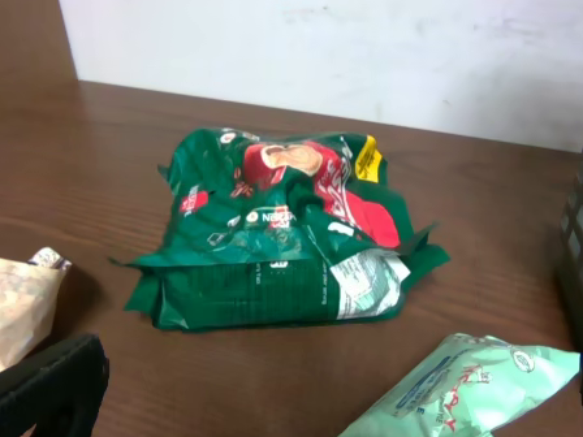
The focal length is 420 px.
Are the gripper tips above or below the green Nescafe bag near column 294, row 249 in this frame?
Below
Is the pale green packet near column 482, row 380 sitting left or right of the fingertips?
Right
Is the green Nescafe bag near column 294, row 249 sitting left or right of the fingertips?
Left
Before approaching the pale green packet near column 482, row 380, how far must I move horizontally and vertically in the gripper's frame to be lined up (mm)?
Right 88 mm and down 100 mm
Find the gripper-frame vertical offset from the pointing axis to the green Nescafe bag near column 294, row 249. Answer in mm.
Down 72 mm
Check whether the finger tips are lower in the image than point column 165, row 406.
No
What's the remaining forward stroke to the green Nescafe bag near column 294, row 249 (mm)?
166 mm
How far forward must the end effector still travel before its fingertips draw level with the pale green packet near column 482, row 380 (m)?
0.084 m
